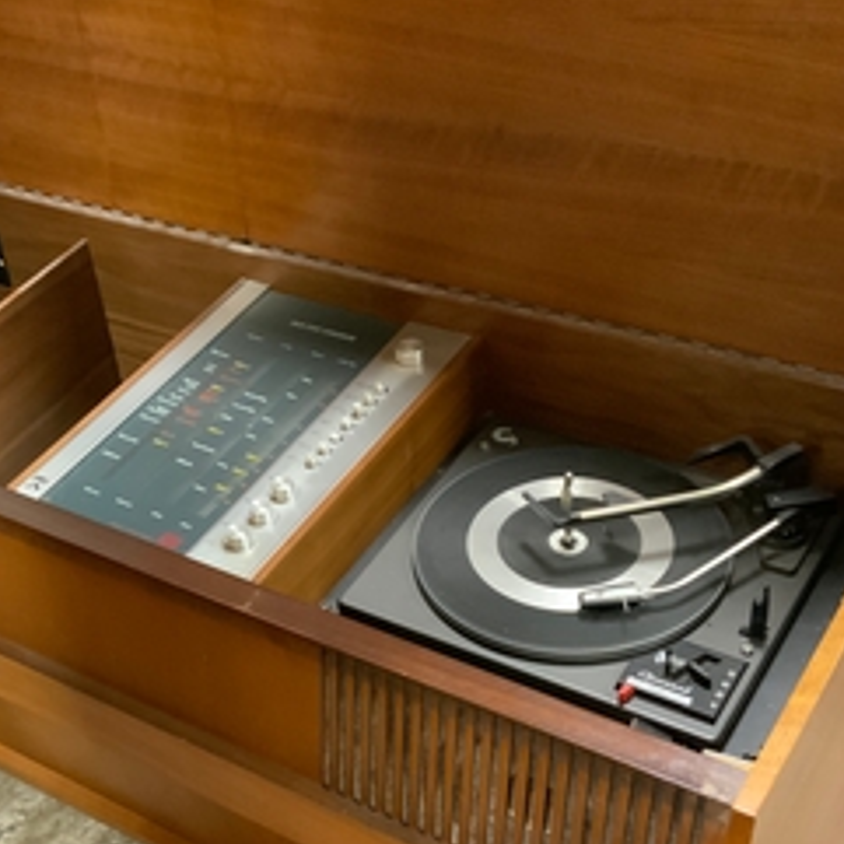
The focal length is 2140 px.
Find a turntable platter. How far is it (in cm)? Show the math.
Location: (555, 565)
Edges: (414, 548), (726, 565)
Size in pixels = √((726 − 414)² + (565 − 548)²) = 312 px
Physical size ≈ 27.4 cm
Depth = focal length × physical size / size in pixels = 2140 × 27.4 / 312 = 187.9 cm
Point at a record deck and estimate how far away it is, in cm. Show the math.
Location: (618, 579)
Edges: (365, 558), (842, 593)
Size in pixels = √((842 − 365)² + (593 − 558)²) = 478 px
Physical size ≈ 41.2 cm
Depth = focal length × physical size / size in pixels = 2140 × 41.2 / 478 = 184.5 cm
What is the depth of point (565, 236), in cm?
194.1
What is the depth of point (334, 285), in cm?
214.2
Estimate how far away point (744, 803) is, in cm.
154.9
